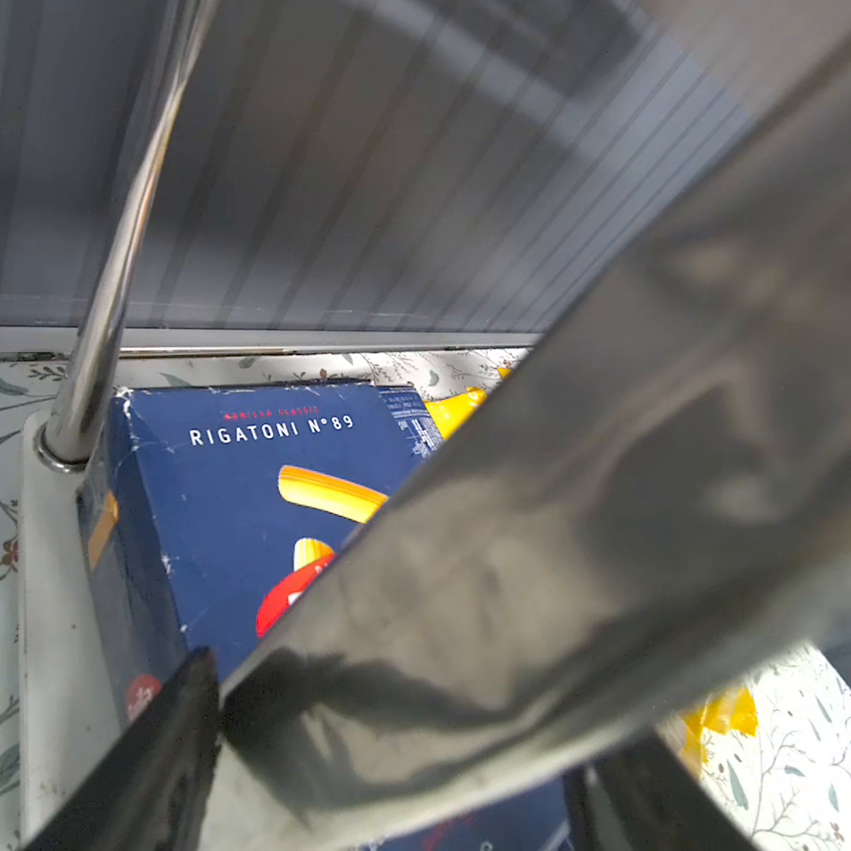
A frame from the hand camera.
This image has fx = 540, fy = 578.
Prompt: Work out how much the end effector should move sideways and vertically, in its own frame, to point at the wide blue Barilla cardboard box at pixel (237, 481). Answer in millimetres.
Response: Left: 57 millimetres, down: 45 millimetres

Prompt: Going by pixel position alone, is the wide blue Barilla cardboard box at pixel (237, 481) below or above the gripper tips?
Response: Above

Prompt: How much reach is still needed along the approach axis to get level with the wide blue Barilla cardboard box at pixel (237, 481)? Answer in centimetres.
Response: Approximately 10.7 centimetres

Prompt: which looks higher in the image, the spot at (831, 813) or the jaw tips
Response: The jaw tips

